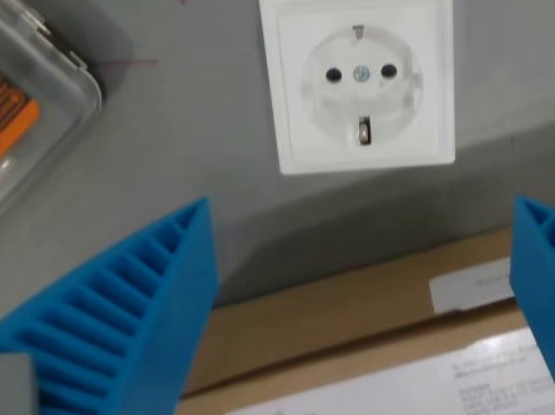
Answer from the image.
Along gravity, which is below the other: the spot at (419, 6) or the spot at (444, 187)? the spot at (444, 187)
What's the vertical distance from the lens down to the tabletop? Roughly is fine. approximately 0.29 m
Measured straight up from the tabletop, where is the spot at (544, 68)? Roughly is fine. approximately 0.00 m
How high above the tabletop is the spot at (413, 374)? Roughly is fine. approximately 0.06 m
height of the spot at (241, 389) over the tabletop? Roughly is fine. approximately 0.06 m
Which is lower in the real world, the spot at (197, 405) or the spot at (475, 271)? the spot at (475, 271)
